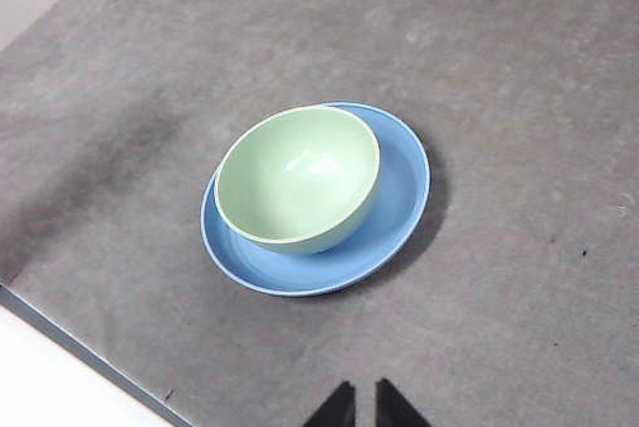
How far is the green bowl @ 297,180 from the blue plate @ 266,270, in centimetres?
That's roughly 8.8cm.

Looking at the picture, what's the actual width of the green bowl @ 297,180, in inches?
Looks like 5.1in.

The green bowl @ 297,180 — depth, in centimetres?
The depth is 50.5cm.

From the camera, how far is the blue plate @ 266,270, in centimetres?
That's 47.2cm.

